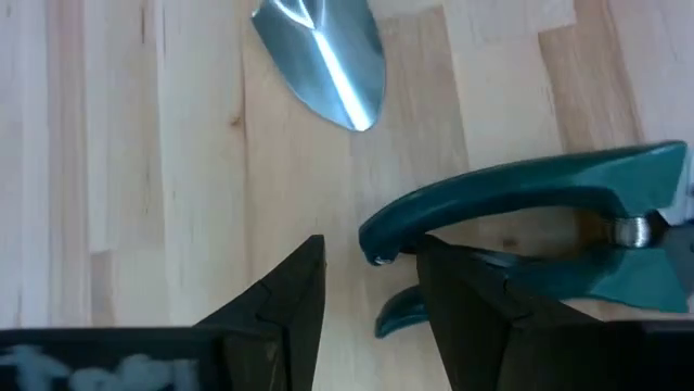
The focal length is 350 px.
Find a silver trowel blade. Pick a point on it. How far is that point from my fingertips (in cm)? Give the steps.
Where the fingertips would meet: pixel (379, 253), depth ~ 10.9 cm
Silver trowel blade: pixel (319, 33), depth ~ 14.4 cm
Ahead = object depth - fingertip depth = 14.4 - 10.9 = 3.5 cm
Right of the fingertips ~ -2.1 cm
Down from the fingertips ~ -8.4 cm
Total distance = sqrt(ahead**2 + right**2 + down**2) = sqrt(3.5**2 + (-2.1)**2 + (-8.4)**2) = 9.3 cm
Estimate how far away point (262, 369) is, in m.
0.047
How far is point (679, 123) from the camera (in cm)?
11.7
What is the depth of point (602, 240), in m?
0.114
